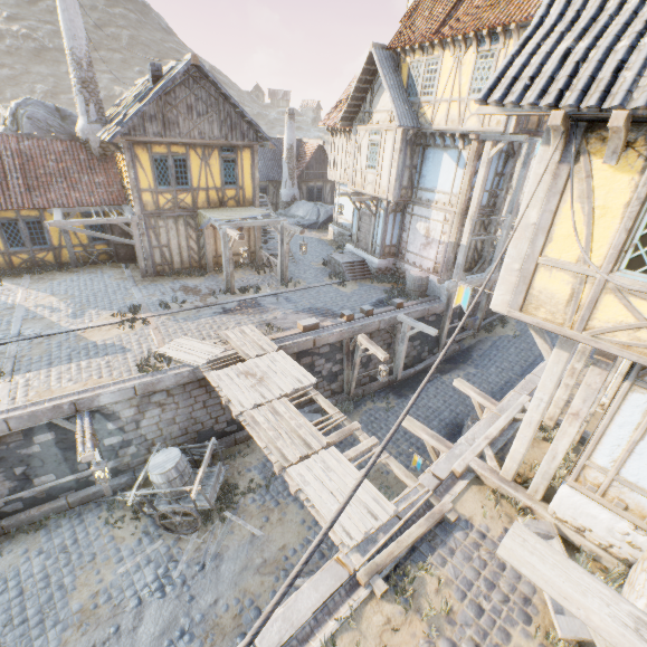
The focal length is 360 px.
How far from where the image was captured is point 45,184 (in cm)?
1671

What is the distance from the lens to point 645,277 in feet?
15.5

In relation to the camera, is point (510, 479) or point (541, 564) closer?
point (541, 564)

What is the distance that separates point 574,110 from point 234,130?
15353 mm

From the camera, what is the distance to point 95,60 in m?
78.9

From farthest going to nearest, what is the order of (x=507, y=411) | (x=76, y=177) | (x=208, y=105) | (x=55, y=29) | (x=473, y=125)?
(x=55, y=29) > (x=76, y=177) > (x=208, y=105) > (x=473, y=125) > (x=507, y=411)

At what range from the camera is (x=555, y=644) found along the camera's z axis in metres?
5.27

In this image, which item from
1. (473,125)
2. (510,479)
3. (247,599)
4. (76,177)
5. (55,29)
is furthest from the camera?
(55,29)

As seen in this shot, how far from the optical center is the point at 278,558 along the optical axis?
30.4ft

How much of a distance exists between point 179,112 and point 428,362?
15.5 m

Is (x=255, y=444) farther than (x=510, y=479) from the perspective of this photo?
Yes

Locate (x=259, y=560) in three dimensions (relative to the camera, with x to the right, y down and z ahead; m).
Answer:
(-1.67, 6.21, 9.18)

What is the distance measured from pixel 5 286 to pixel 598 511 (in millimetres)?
21481

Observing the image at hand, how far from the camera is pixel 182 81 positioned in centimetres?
1473

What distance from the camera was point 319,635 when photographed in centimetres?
519

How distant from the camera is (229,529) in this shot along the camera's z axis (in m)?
9.88

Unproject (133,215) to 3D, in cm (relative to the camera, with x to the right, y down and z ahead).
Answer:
(-848, -481, 1604)

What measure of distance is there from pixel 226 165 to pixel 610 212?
53.1ft

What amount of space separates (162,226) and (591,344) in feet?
55.6

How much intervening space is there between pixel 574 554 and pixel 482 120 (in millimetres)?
13431

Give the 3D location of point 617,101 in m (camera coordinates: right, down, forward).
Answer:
(3.31, -2.50, 4.12)

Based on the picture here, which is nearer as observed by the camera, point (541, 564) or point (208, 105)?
point (541, 564)

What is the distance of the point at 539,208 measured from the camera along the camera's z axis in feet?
17.8
